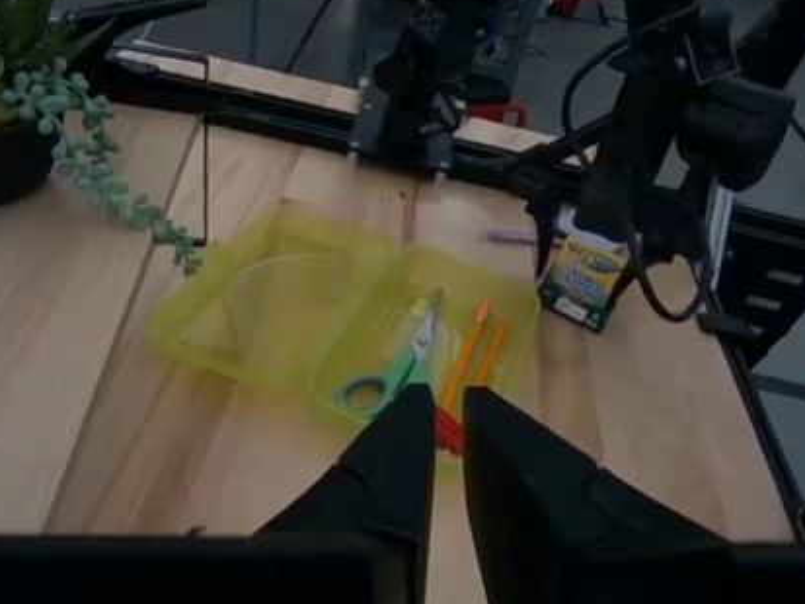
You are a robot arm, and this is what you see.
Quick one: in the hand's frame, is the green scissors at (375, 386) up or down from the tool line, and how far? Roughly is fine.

17 cm down

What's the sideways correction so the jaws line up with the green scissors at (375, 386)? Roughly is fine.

3 cm to the left

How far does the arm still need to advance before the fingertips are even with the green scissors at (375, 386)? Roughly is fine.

36 cm

